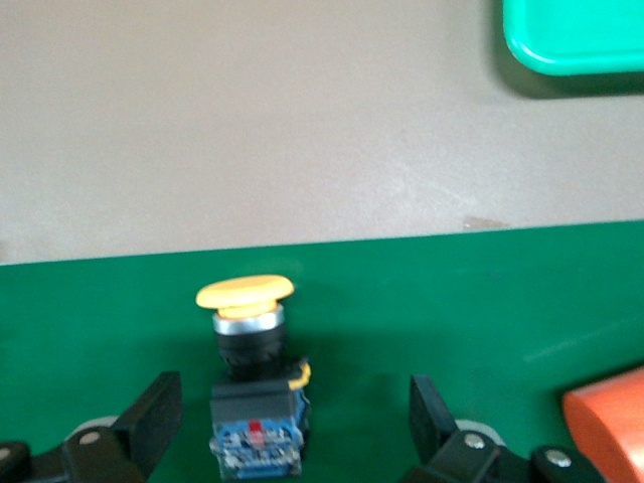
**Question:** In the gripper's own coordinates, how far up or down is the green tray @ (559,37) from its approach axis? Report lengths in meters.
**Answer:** Up 0.179 m.

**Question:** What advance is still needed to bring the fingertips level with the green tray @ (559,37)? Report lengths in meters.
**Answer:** 0.100 m.

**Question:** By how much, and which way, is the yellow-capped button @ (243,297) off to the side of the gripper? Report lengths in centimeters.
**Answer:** Left 2.3 cm.

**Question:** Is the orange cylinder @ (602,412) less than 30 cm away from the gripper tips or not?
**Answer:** Yep.

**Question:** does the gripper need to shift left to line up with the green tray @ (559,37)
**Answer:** Nope.

